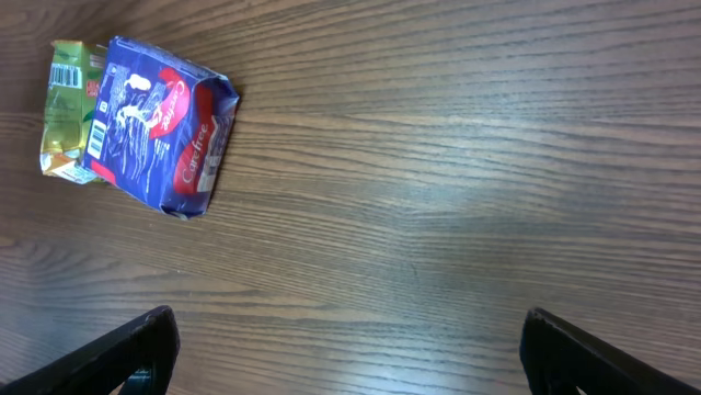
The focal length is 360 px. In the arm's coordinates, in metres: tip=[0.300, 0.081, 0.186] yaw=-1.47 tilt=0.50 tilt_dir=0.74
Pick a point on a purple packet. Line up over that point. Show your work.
Purple packet: at (167, 100)
Going straight down, the gripper lands at: (425, 232)
Offset right in the picture: about -0.201 m
Offset up in the picture: about 0.106 m
Picture right, in the arm's axes = (cos(yaw), sin(yaw)) = (cos(-1.47), sin(-1.47)) = (0.101, -0.995)
Picture up, in the arm's axes = (-sin(yaw), cos(yaw)) = (0.995, 0.101)
Move = offset right * picture right + offset up * picture up = -0.201 * (0.101, -0.995) + 0.106 * (0.995, 0.101) = (0.085, 0.211) m
Target = tip + move = (0.300, 0.081) + (0.085, 0.211) = (0.385, 0.292) m
Length of the move = sqrt(0.085^2 + 0.211^2) = 0.227 m
Lined up before moving (within 0.02 m)? 0.227 >= 0.02, so no
